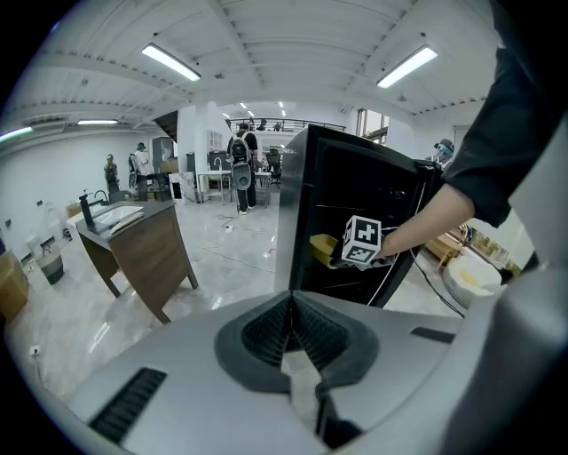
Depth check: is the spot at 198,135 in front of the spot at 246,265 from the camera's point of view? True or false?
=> False
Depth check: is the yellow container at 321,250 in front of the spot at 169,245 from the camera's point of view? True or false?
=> True
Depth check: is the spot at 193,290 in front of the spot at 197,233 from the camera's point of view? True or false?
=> True
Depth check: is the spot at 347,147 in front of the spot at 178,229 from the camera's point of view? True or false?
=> True
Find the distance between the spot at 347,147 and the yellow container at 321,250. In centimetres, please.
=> Around 32 cm
